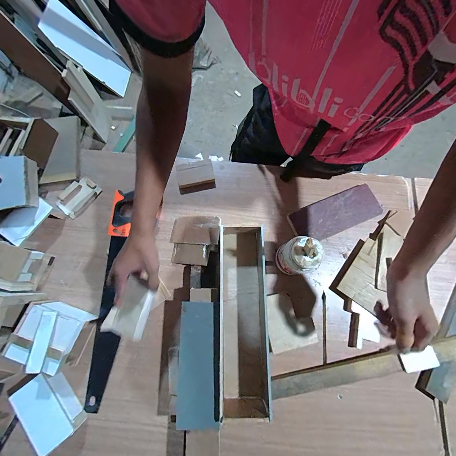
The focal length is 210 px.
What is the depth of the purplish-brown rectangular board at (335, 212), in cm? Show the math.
Edge pixels: (294, 232), (375, 197)
Physical size ~ 23.3 cm
Size in the image = sqrt((375 - 294)**2 + (232 - 197)**2) = 88 px
Depth = focal length * physical size / size in the image = 210 * 23.3 / 88 = 55.6 cm
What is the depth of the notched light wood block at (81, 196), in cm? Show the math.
Edge pixels: (92, 181), (62, 212)
Physical size ~ 11.7 cm
Size in the image = sqrt((92 - 62)**2 + (212 - 181)**2) = 43 px
Depth = focal length * physical size / size in the image = 210 * 11.7 / 43 = 57.1 cm
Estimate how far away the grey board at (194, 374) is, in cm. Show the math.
Edge pixels: (191, 301), (198, 430)
Physical size ~ 26.3 cm
Size in the image = sqrt((198 - 191)**2 + (430 - 301)**2) = 129 px
Depth = focal length * physical size / size in the image = 210 * 26.3 / 129 = 42.8 cm
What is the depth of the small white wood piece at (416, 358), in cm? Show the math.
Edge pixels: (400, 364), (436, 355)
Physical size ~ 8.0 cm
Size in the image = sqrt((436 - 400)**2 + (364 - 355)**2) = 37 px
Depth = focal length * physical size / size in the image = 210 * 8.0 / 37 = 45.4 cm
